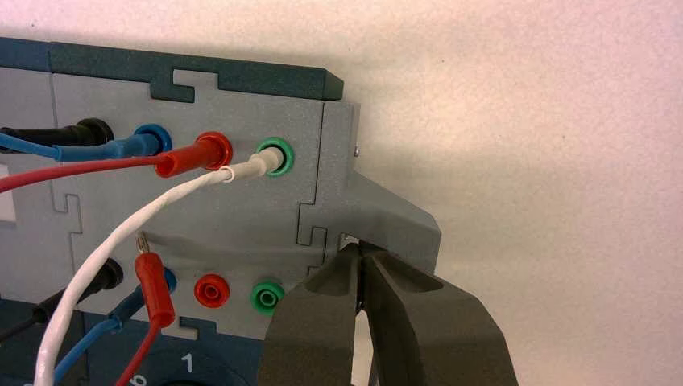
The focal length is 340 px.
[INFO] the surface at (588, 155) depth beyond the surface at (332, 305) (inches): 5
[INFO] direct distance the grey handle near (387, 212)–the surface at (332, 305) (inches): 2
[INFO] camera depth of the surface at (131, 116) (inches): 5
